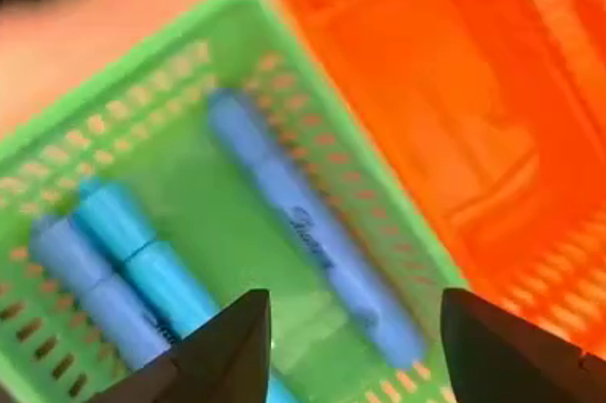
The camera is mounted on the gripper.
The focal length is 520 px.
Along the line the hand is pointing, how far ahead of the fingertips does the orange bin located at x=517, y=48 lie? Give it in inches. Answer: 4.9
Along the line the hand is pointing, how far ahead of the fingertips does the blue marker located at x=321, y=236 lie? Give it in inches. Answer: 2.8
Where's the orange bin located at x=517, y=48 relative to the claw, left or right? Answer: right
